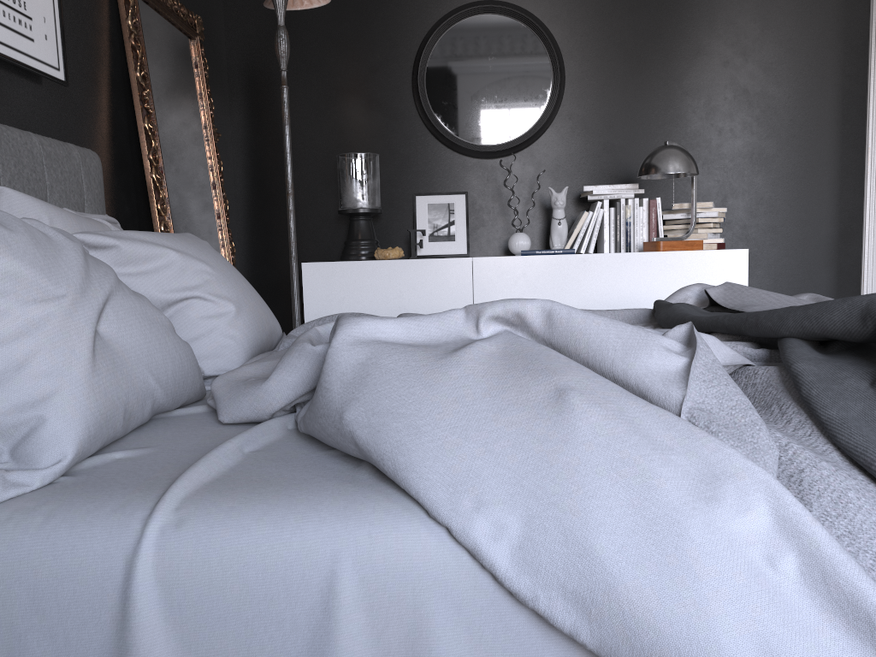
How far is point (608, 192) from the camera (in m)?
4.42
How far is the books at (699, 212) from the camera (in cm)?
444.6
